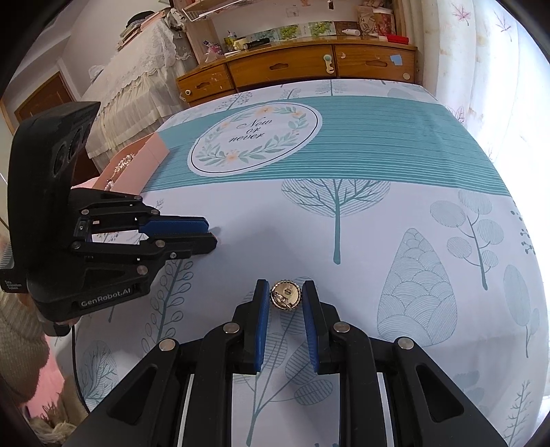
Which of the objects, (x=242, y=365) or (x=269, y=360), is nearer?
(x=242, y=365)

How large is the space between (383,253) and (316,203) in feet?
0.231

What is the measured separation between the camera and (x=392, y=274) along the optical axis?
0.424 feet

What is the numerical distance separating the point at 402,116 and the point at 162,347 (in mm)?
357

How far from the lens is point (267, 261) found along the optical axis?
0.513ft

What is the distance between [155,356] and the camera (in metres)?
0.057

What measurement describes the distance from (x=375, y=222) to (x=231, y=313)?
0.417 ft

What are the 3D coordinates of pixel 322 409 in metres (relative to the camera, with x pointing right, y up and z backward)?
(0.023, -0.102, -0.092)

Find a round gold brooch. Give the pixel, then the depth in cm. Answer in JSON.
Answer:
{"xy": [285, 296], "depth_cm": 12.7}

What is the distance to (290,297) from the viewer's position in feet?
0.415

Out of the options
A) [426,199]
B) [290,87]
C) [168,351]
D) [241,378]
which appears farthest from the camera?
[290,87]

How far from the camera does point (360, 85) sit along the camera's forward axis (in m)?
0.331

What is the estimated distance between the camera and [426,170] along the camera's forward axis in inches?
6.84

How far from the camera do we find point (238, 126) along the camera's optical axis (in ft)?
0.998

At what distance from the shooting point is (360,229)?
154mm

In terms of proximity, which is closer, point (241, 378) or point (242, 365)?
point (242, 365)

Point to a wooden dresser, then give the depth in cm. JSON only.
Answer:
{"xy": [292, 69], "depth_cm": 71.6}

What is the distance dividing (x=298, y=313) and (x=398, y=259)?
3.13 inches

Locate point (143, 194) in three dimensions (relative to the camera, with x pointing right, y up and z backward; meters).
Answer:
(-0.211, 0.063, -0.264)
